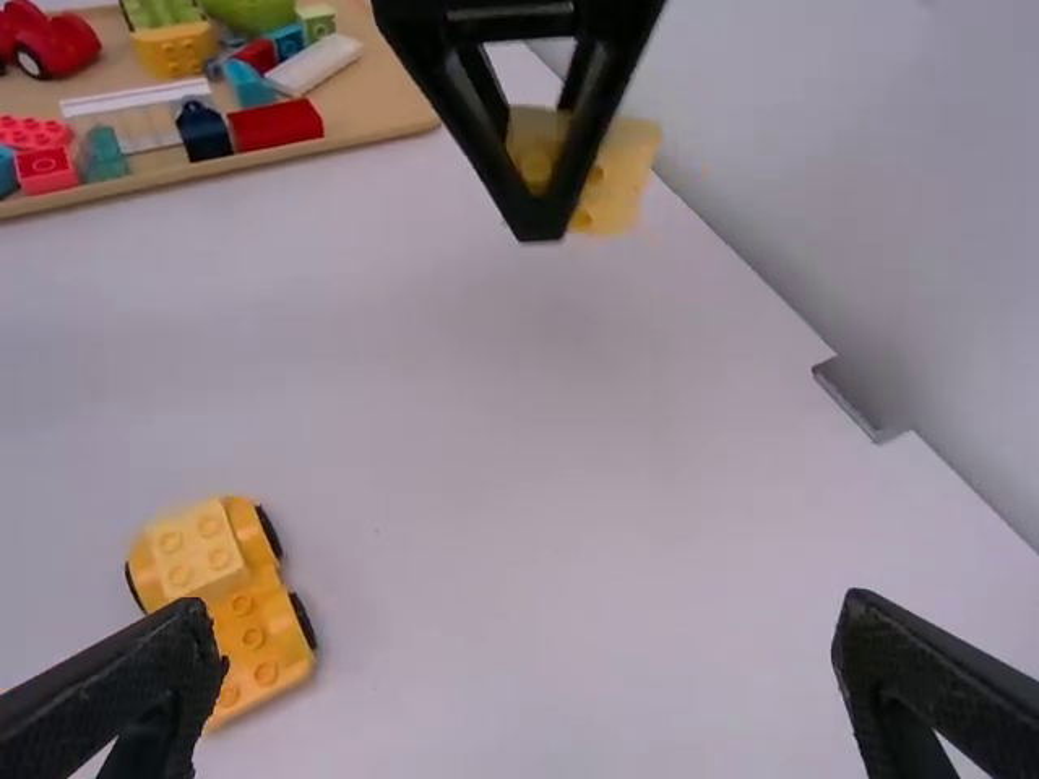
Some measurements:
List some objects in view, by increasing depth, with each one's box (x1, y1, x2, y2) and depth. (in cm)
1. yellow toy car: [125, 497, 318, 729]; 26.6 cm
2. red toy block: [15, 148, 80, 195]; 41.6 cm
3. teal toy block: [81, 125, 130, 183]; 42.5 cm
4. dark blue toy block: [175, 101, 234, 162]; 44.1 cm
5. red toy block: [227, 99, 325, 153]; 46.3 cm
6. red toy car: [0, 0, 101, 80]; 49.3 cm
7. teal toy block: [224, 58, 278, 109]; 49.5 cm
8. red toy block: [232, 37, 278, 75]; 52.1 cm
9. white toy block: [265, 34, 362, 97]; 53.6 cm
10. wooden tray: [0, 0, 438, 221]; 54.4 cm
11. teal toy block: [266, 23, 305, 62]; 54.6 cm

